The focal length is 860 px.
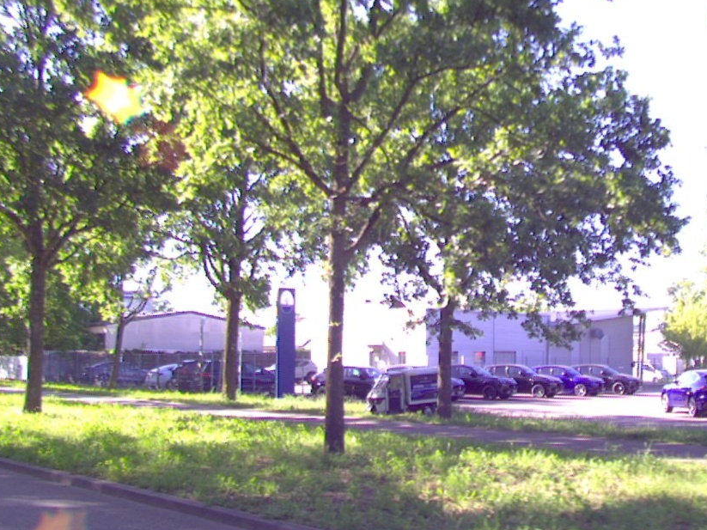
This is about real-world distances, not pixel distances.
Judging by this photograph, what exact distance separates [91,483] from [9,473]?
8.13 feet

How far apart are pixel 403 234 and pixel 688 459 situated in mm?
5716

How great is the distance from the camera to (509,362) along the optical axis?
53798mm

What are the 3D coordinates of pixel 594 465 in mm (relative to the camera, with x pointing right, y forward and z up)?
(3099, 10643, -2521)

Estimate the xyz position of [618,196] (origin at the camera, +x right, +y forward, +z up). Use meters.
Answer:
(3.64, 11.47, 0.94)

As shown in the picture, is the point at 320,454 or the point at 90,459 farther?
the point at 90,459

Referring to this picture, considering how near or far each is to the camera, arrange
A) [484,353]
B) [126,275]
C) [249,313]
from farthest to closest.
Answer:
[484,353] → [249,313] → [126,275]

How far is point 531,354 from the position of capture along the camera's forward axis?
54786mm

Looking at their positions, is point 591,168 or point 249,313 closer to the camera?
point 591,168

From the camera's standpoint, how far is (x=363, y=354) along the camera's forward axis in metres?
55.5

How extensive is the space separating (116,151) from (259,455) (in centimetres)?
845

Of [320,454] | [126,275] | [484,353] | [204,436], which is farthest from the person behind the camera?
[484,353]

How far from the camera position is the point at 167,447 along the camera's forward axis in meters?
14.3

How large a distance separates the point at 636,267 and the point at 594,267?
1794 mm

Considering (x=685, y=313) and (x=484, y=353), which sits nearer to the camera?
(x=484, y=353)

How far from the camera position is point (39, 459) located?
12958mm

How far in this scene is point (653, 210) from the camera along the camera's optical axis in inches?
456

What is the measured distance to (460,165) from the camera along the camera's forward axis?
11083 millimetres

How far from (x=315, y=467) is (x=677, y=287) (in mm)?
58181

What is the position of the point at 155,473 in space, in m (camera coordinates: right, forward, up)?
(-2.35, 10.88, -2.48)

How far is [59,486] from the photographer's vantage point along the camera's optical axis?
11.4 metres

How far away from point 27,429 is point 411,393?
39.6ft

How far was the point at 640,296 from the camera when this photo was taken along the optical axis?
20.1m
